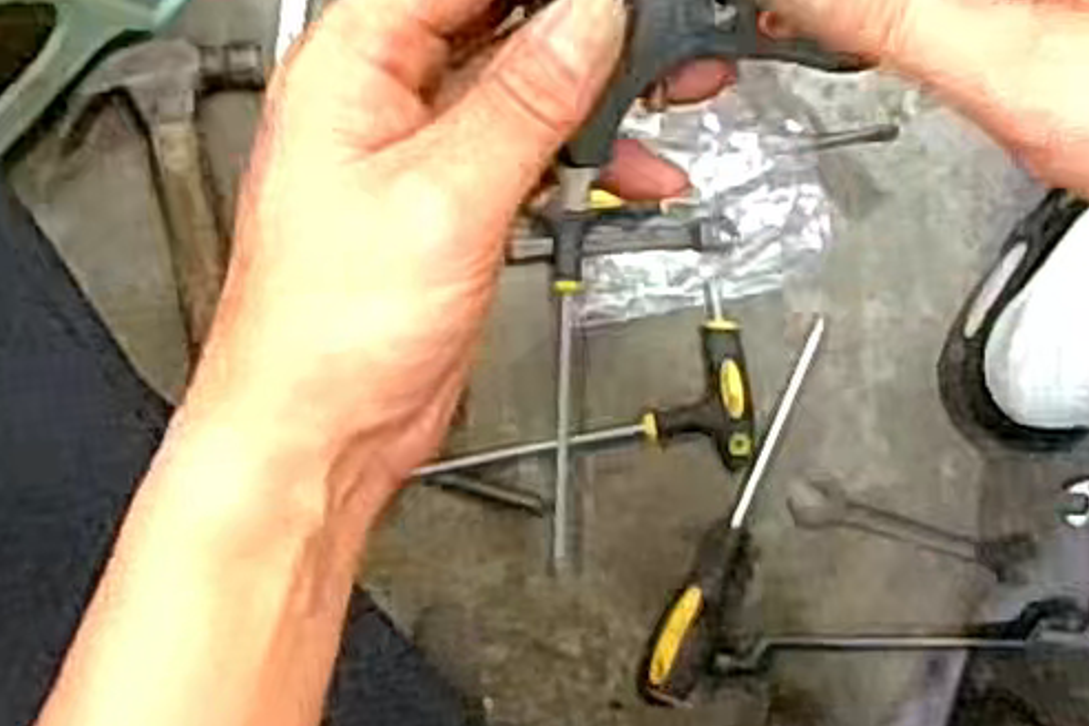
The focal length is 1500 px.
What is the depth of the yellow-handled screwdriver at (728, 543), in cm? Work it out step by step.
Edge pixels: (827, 332), (640, 693)
True size across the view ≈ 22.4 cm
Apparent size = √((827 - 640)² + (693 - 332)²) = 407 px
Depth = focal length × true size / apparent size = 1500 × 22.4 / 407 = 82.6 cm
